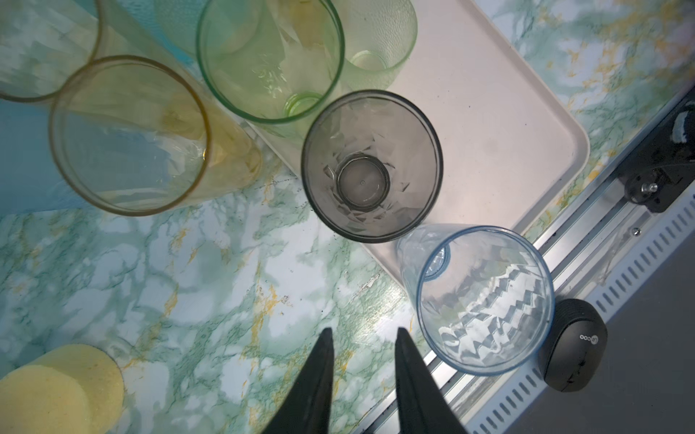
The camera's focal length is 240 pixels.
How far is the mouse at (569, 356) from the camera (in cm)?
25.3
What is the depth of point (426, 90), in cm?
28.3
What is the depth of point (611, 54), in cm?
29.6
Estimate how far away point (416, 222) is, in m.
0.141
